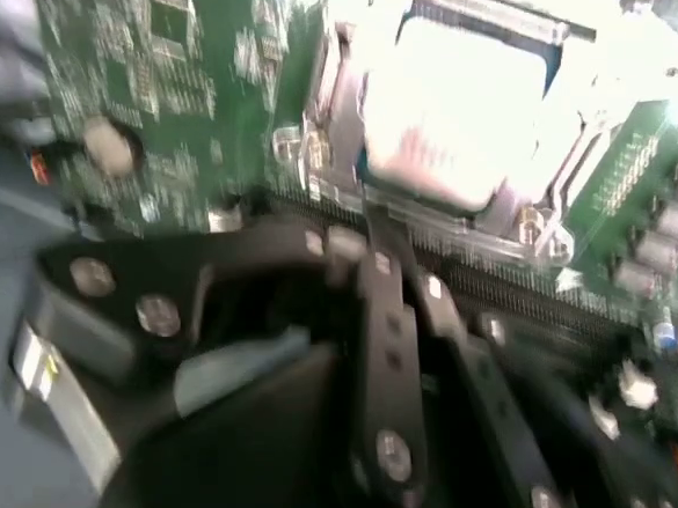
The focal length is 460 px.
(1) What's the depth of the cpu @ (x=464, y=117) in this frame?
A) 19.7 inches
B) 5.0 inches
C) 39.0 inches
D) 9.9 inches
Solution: B
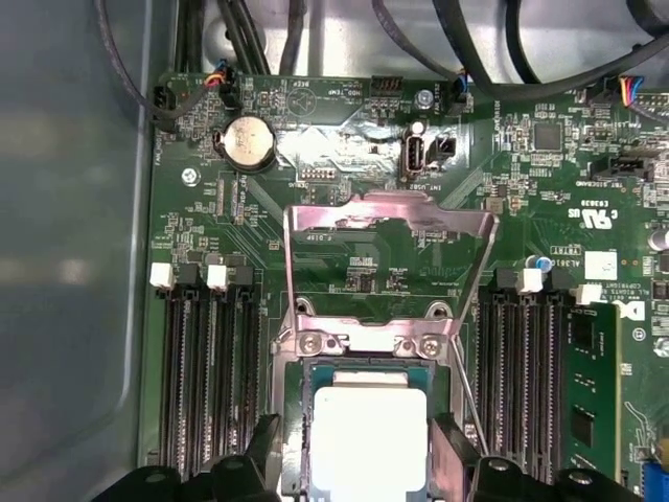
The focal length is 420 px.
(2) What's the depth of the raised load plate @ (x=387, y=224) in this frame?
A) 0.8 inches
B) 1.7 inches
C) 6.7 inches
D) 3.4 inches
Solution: C
